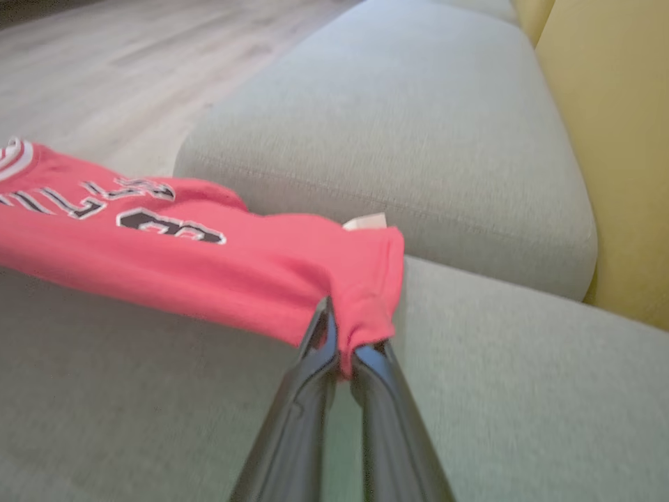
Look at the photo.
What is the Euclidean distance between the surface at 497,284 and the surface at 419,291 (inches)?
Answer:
3.1
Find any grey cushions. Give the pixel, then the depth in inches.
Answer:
396,125, 18.4 inches
